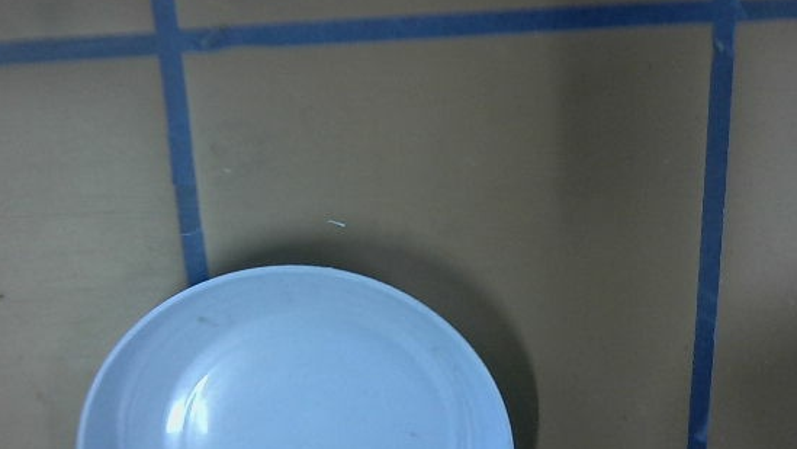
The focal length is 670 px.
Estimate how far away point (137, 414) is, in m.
0.320
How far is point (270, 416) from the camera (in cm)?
32.5
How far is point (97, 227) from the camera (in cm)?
30.4
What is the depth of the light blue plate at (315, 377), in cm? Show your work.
True span ≈ 19.6 cm
Opposite edges: (80, 425), (508, 425)
Span in the image = 508 - 80 = 428 px
Depth = focal length * true span / span in the image = 670 * 19.6 / 428 = 30.7 cm
